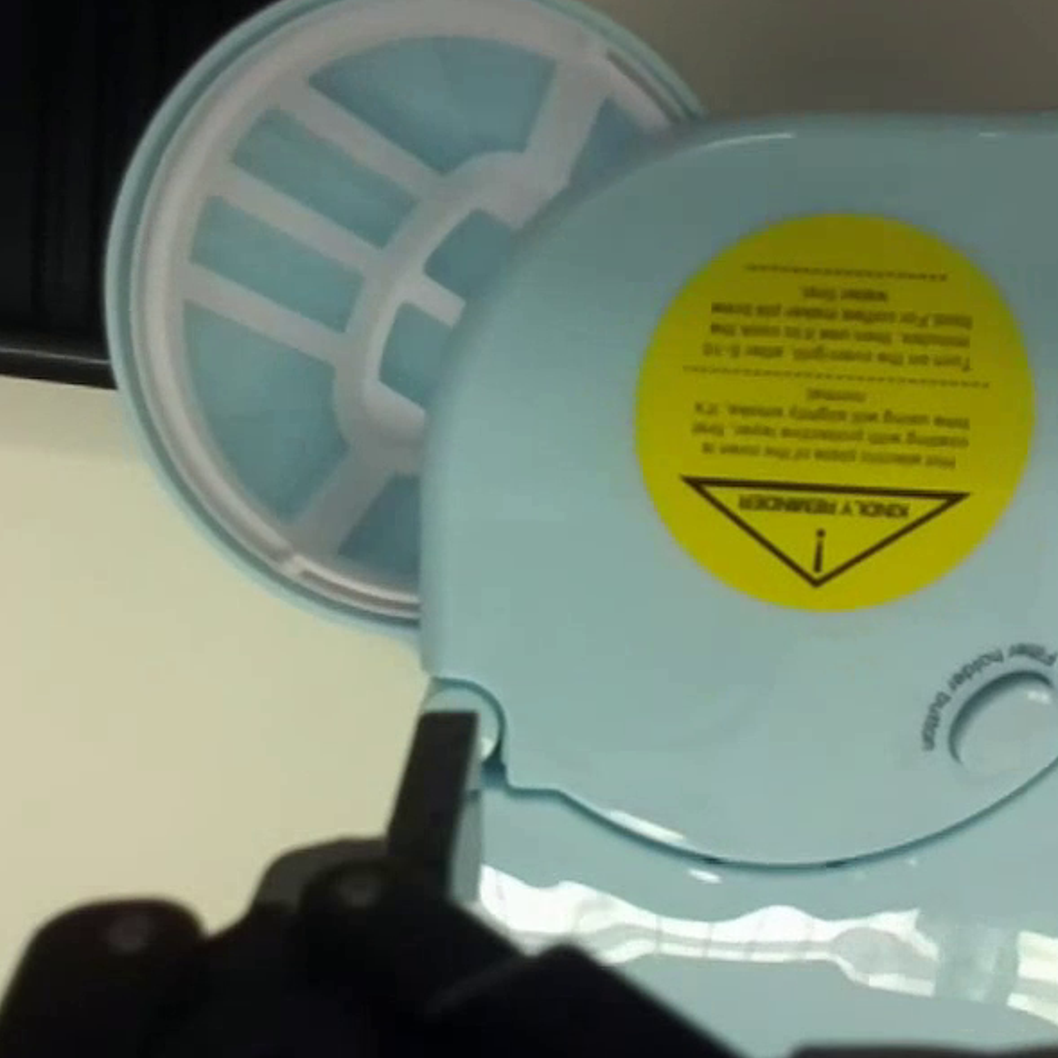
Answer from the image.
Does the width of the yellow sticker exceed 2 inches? Yes.
